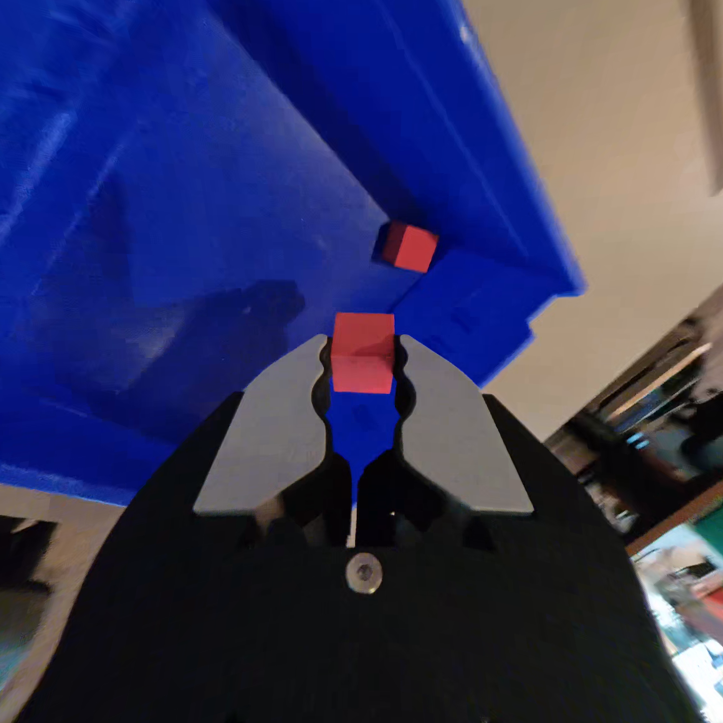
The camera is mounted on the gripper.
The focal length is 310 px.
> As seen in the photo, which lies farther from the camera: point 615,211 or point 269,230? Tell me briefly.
My answer is point 615,211.
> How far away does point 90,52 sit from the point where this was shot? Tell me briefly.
Approximately 10.1 centimetres.
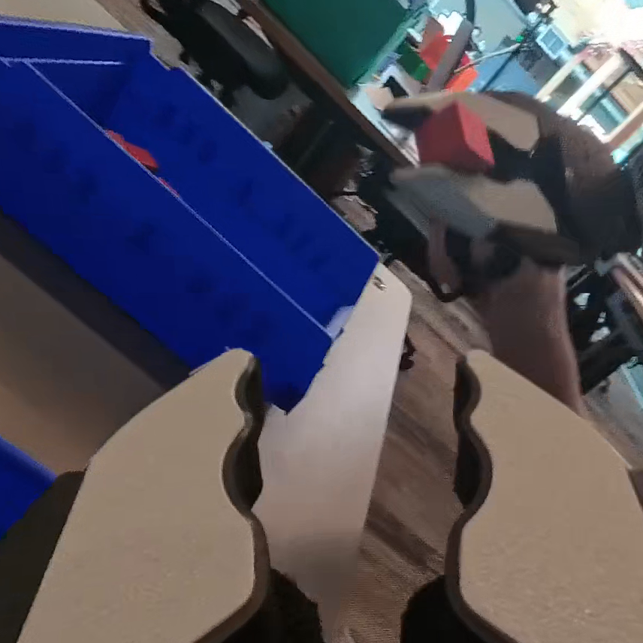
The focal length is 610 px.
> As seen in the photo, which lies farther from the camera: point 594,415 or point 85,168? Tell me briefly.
My answer is point 594,415.
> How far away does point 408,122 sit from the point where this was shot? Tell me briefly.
Approximately 30.3 centimetres.
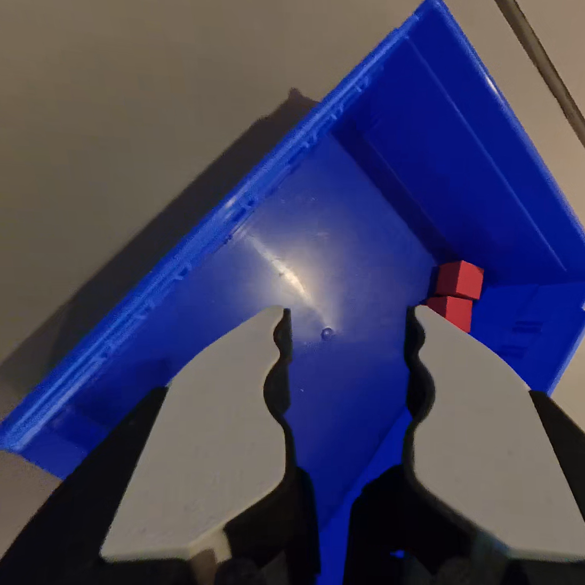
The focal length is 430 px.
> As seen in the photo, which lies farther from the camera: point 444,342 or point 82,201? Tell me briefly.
My answer is point 82,201.
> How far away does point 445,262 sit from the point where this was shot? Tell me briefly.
Approximately 34.6 centimetres.
